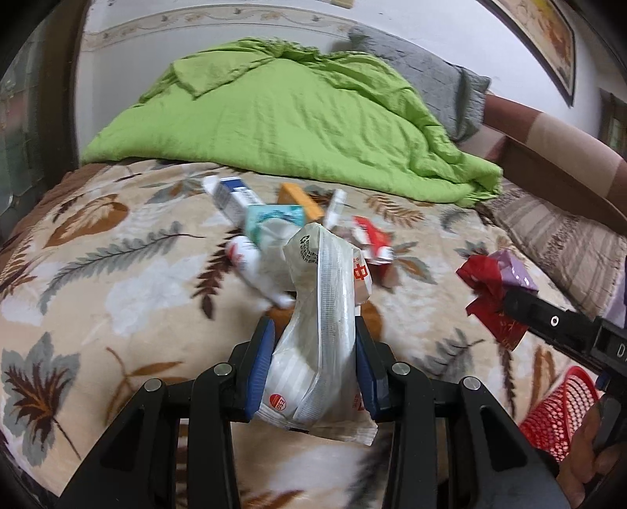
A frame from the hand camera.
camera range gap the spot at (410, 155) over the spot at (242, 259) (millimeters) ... 416
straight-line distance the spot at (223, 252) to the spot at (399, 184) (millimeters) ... 479
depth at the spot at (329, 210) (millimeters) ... 308
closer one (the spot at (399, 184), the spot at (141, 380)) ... spot at (141, 380)
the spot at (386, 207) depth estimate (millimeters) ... 497
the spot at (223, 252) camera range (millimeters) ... 275
